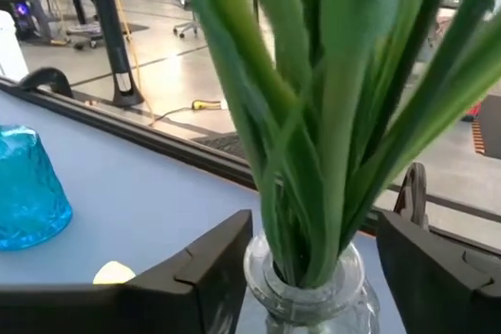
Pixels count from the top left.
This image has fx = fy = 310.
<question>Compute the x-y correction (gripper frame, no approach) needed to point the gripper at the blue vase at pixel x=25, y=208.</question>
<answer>left 8.8 inches, then down 2.3 inches</answer>
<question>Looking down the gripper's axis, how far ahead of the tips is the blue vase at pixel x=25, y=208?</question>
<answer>around 4.9 inches</answer>
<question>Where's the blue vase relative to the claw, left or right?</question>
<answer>left</answer>
